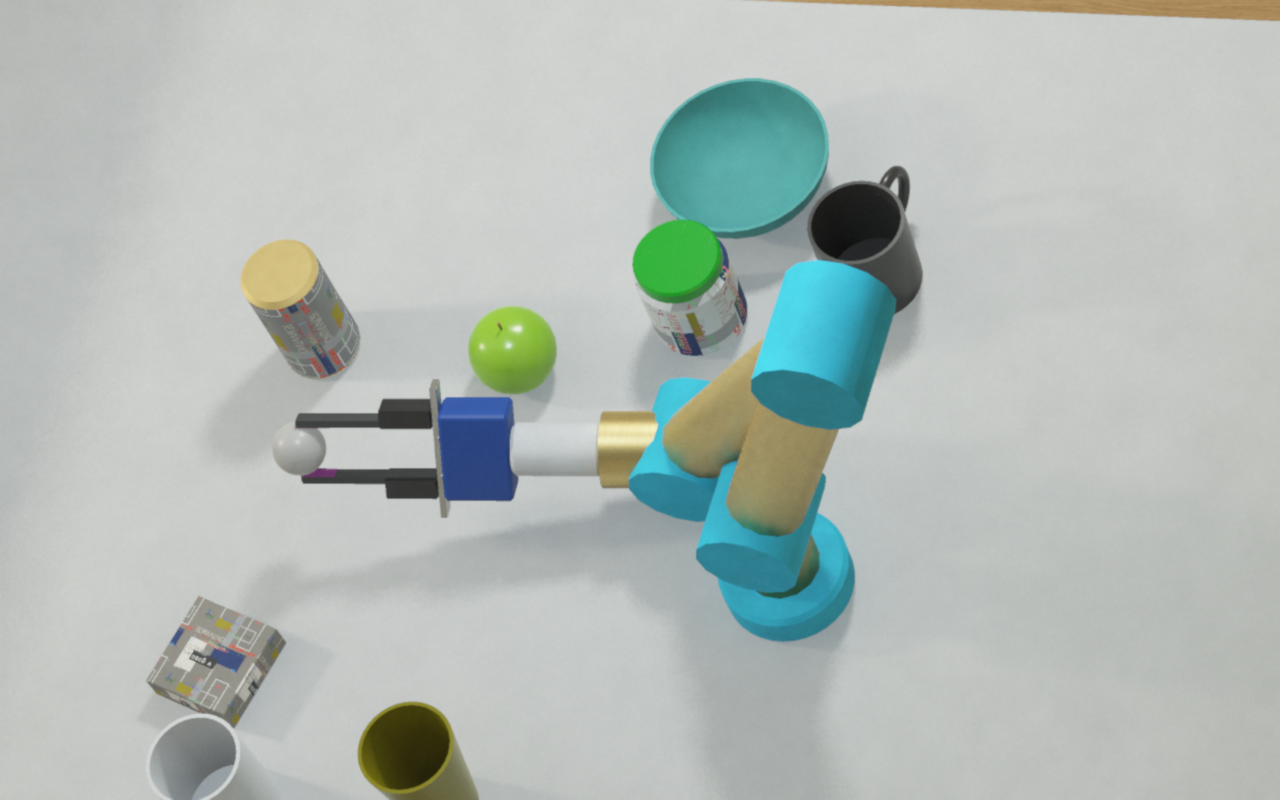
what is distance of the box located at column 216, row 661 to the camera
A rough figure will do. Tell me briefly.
Around 276 centimetres.
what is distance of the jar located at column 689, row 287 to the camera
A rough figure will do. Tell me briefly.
Around 274 centimetres.
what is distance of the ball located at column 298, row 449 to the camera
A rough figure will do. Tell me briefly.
Around 273 centimetres.
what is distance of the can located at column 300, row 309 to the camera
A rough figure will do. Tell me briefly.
Around 281 centimetres.
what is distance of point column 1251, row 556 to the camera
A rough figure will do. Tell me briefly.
Around 262 centimetres.
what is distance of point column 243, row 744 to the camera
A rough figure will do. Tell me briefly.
Around 265 centimetres.
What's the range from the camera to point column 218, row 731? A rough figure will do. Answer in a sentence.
It's 268 centimetres away.
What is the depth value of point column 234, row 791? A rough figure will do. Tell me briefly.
Roughly 264 centimetres.
